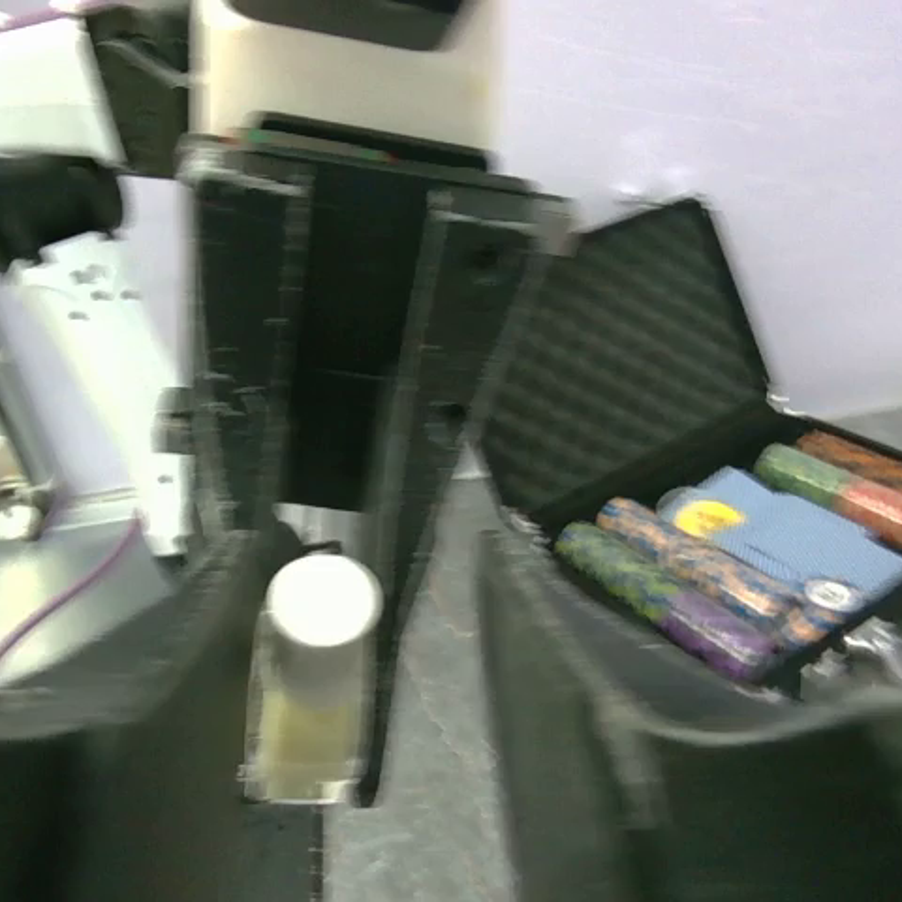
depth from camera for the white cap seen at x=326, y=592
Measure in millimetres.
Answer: Around 126 millimetres.
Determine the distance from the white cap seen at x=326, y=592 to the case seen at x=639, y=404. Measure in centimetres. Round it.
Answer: It's about 62 centimetres.
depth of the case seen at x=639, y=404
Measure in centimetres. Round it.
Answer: Depth: 70 centimetres.
